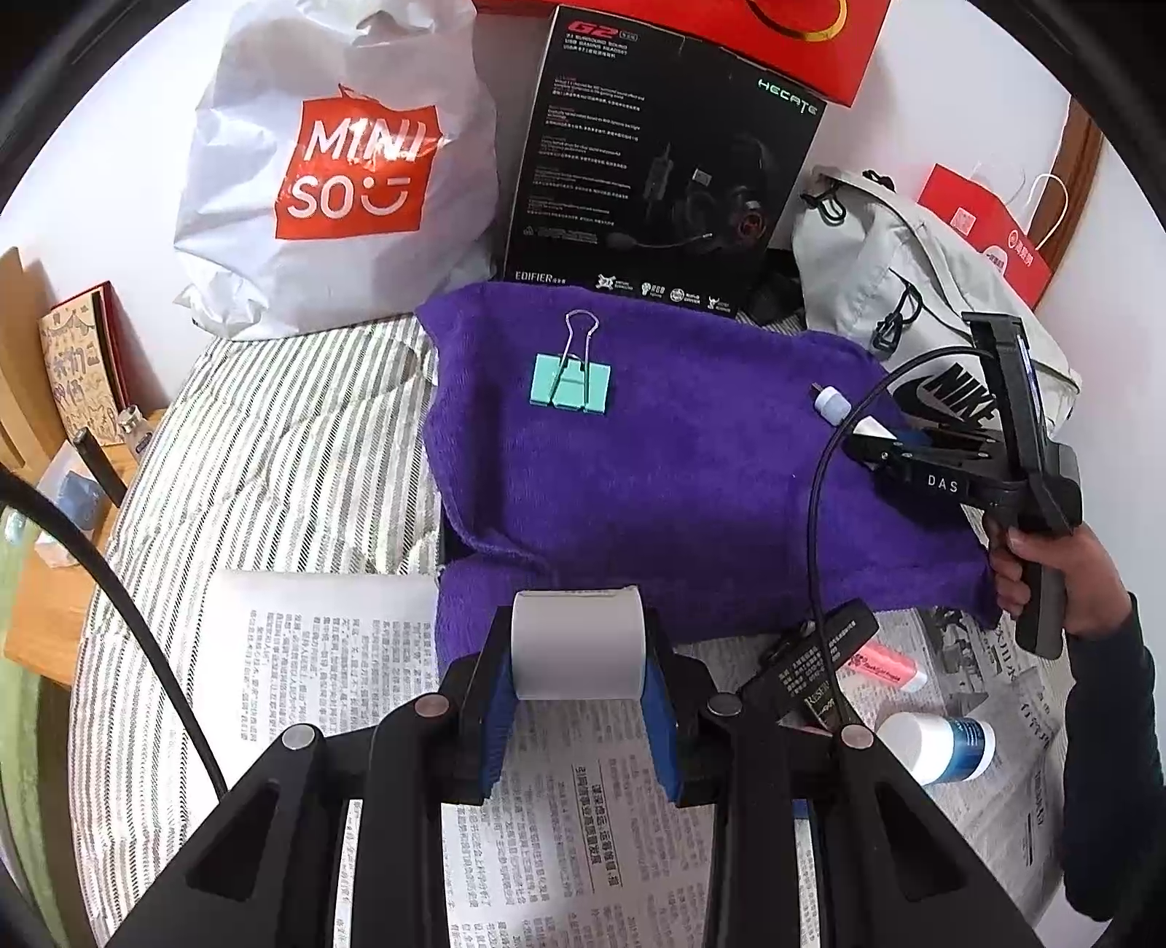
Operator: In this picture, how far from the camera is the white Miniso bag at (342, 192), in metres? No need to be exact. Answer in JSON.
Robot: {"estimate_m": 0.17}
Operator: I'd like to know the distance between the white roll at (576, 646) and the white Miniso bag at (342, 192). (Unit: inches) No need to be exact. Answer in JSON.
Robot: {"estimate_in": 9}
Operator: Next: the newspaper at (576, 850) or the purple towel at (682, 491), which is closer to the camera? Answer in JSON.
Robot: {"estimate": "newspaper"}
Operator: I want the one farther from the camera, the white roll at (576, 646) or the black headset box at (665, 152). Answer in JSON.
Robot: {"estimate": "black headset box"}
